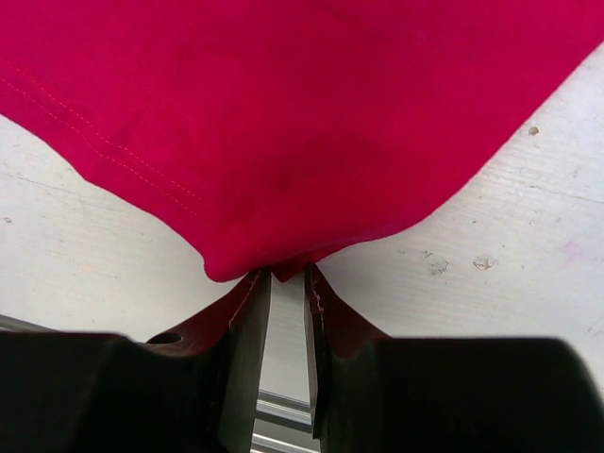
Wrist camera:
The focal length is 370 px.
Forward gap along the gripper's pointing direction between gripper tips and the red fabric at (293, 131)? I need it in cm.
2.0cm
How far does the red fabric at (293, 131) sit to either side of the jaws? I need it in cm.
0.3cm right
